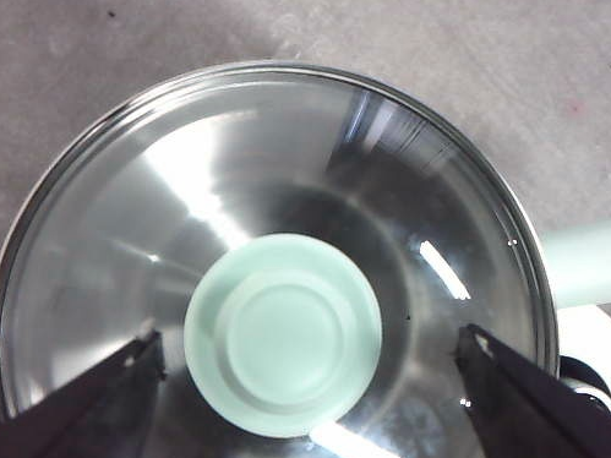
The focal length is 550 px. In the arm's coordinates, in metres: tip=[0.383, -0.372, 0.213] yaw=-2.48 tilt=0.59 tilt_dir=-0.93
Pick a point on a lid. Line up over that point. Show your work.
Lid: pixel (279, 334)
Going straight down, the gripper lands at: (316, 344)
Error right in the picture ≈ -0.007 m
Error up in the picture ≈ 0.002 m
Picture right, in the arm's axes = (cos(yaw), sin(yaw)) = (cos(-2.48), sin(-2.48)) = (-0.789, -0.614)
Picture up, in the arm's axes = (-sin(yaw), cos(yaw)) = (0.614, -0.789)
Move = error right × picture right + error up × picture up = -0.007 × (-0.789, -0.614) + 0.002 × (0.614, -0.789) = (0.007, 0.003) m
Target = tip + move = (0.383, -0.372) + (0.007, 0.003) = (0.390, -0.369) m
Distance to move = √(0.007² + 0.003²) = 0.008 m
Lined up before moving (within 0.02 m)? 0.008 < 0.02, so yes
